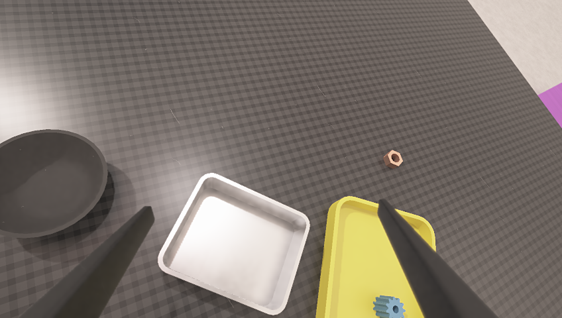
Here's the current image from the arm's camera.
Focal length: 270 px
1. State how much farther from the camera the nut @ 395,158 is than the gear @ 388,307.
About 9.8 centimeters.
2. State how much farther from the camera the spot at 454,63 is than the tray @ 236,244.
About 22.0 centimeters.
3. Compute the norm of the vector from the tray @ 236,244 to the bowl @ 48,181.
About 17.1 centimeters.
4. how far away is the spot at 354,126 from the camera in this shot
About 35.8 centimeters.
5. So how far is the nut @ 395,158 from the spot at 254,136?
About 18.6 centimeters.
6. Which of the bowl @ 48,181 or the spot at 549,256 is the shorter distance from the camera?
The bowl @ 48,181.
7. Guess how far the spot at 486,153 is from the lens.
About 41.2 centimeters.
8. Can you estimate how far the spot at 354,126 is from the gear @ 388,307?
About 20.9 centimeters.
